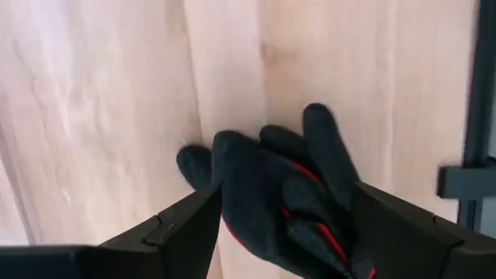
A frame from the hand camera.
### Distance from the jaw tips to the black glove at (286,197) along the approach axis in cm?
3.9 cm

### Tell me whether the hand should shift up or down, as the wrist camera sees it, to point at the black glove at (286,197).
Down

